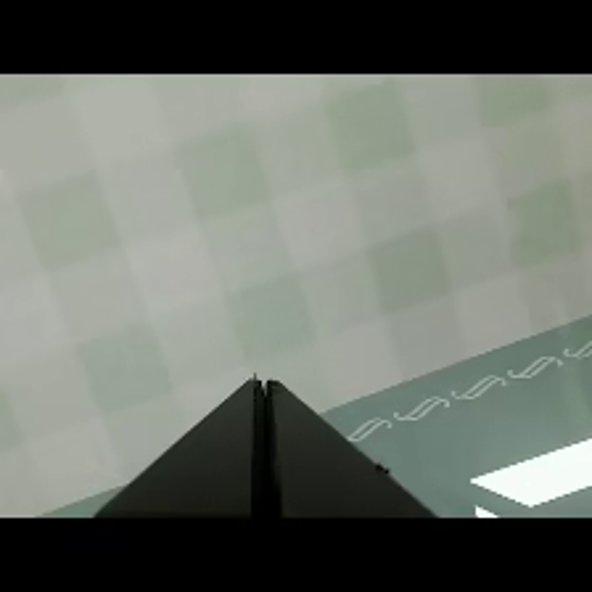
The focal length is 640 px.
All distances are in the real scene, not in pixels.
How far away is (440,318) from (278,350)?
8.9 cm

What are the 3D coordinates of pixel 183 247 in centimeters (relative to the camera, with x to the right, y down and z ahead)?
(-4.6, -2.9, 31.4)

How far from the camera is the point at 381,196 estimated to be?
0.326m

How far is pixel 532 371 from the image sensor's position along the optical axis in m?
0.357

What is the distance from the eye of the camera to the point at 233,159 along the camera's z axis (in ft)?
1.022

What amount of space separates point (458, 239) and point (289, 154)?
101 mm

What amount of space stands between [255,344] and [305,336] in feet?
0.088

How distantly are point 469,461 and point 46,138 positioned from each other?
0.281 metres

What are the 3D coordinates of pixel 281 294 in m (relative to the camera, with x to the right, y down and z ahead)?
(0.003, -0.006, 0.326)

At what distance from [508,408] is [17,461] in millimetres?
266

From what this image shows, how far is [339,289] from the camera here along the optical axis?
1.086 ft

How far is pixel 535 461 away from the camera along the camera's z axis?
1.205 feet

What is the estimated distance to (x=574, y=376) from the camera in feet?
1.188

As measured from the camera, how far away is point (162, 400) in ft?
1.069

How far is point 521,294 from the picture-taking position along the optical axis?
34.8cm

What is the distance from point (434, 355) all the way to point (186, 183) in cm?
16.1

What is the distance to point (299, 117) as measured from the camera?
0.313 meters

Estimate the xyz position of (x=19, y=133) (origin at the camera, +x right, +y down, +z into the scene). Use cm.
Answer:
(-11.8, -8.0, 29.4)
